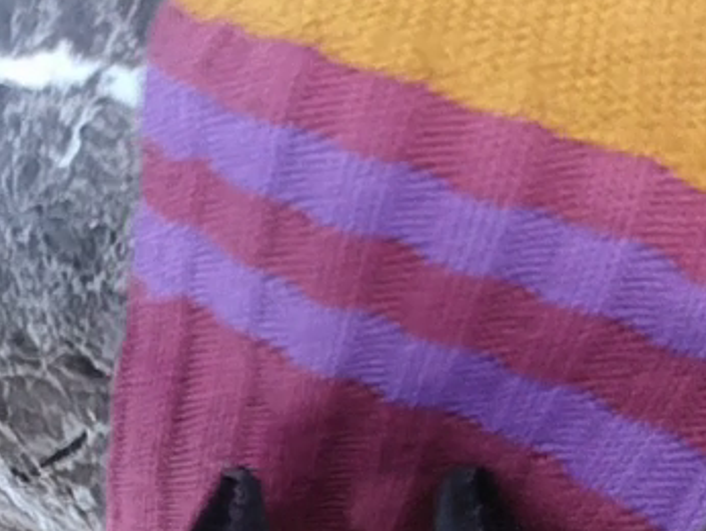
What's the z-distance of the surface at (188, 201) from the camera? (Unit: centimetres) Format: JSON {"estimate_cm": 8.3}
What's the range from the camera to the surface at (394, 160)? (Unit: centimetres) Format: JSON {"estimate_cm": 7.0}
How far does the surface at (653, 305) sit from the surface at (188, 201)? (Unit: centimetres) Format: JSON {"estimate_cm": 5.4}
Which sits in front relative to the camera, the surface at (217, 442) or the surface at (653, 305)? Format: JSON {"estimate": "surface at (653, 305)"}
